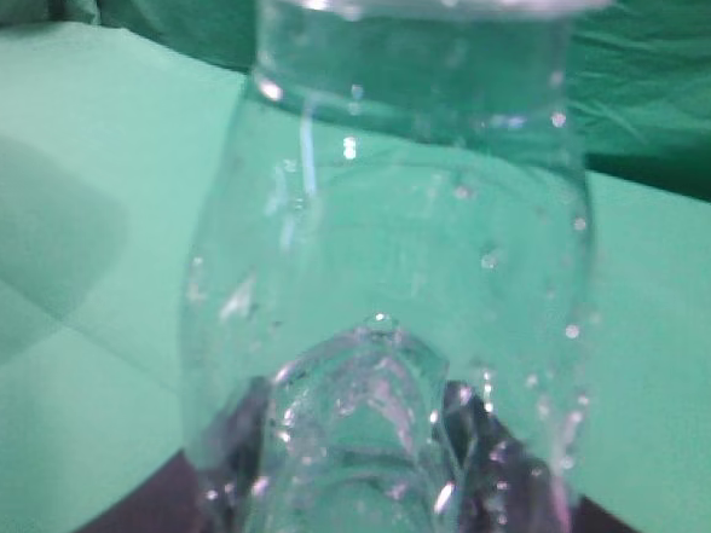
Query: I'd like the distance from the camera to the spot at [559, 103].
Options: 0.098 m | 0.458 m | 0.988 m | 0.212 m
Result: 0.458 m
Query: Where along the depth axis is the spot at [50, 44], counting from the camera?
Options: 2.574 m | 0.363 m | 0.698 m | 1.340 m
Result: 0.698 m
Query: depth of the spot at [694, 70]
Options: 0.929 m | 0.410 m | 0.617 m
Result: 0.410 m
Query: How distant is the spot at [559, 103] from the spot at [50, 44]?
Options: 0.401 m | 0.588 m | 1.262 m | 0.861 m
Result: 0.588 m
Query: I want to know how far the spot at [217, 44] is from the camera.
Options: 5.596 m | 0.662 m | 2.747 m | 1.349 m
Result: 0.662 m
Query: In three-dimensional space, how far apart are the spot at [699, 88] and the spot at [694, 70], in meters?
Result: 0.013 m.
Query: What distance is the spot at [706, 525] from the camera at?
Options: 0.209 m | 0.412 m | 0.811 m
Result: 0.209 m
